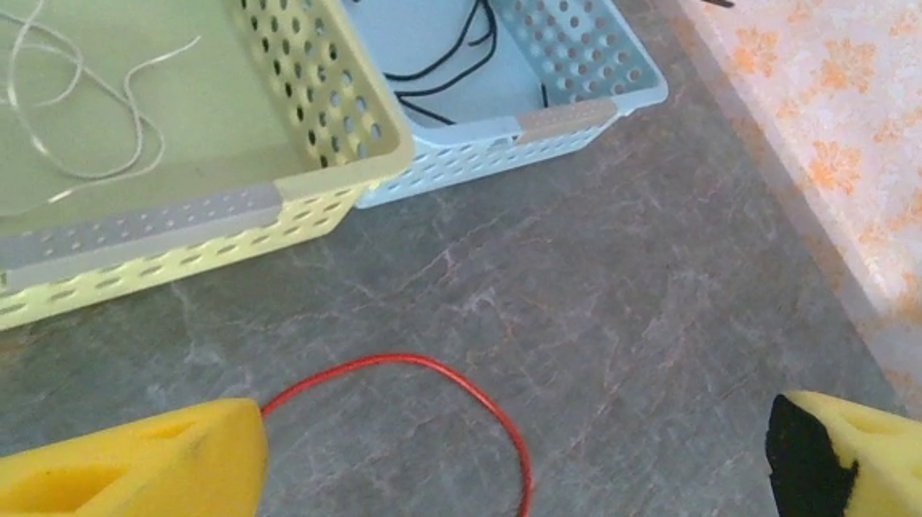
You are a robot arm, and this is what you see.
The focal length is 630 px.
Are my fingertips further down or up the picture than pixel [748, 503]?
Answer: Up
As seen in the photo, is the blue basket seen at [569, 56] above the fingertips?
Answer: Yep
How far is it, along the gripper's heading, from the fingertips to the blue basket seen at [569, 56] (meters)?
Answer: 0.381
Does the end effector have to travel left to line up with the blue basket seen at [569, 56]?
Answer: Nope
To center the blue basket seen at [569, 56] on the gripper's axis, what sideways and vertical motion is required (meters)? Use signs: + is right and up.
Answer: [0.038, -0.037]
